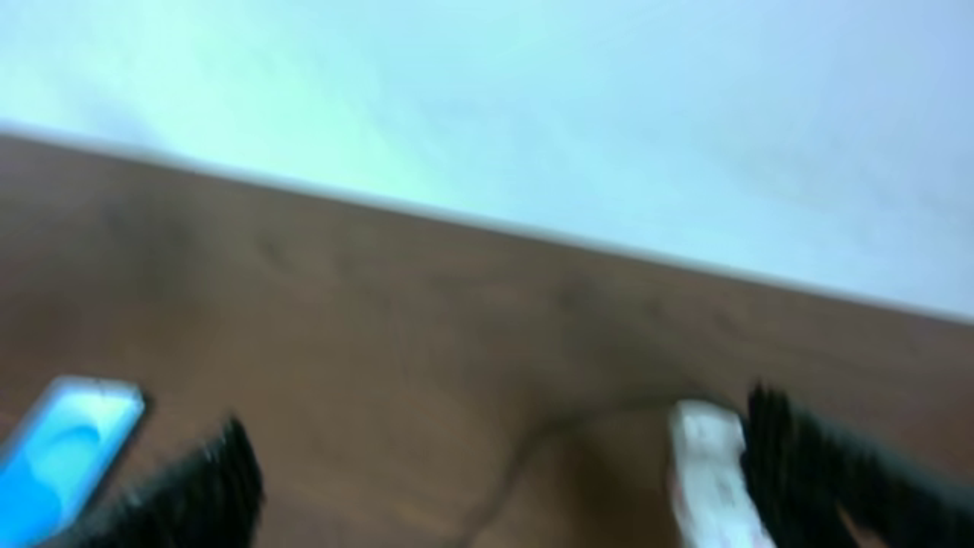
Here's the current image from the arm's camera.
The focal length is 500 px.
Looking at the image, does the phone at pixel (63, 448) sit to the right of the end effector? no
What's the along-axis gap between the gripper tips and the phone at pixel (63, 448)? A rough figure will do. 20 cm
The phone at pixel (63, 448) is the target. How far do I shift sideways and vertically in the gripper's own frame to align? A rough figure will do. 32 cm to the left and 20 cm down
